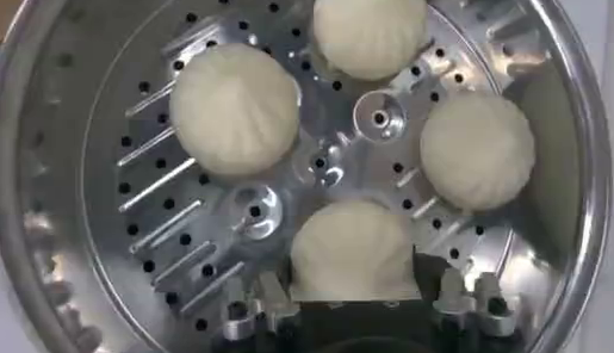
Is the spot at pixel x=215, y=147 more distant from the camera than 100 mm?
Answer: Yes
Let me know the depth of the spot at pixel x=225, y=135.
Answer: ~210 mm
What's the spatial distance between the spot at pixel x=175, y=260 and the spot at pixel x=531, y=147?
Answer: ~217 mm
The spot at pixel x=243, y=153 and the spot at pixel x=215, y=147: distance?
Answer: ~15 mm
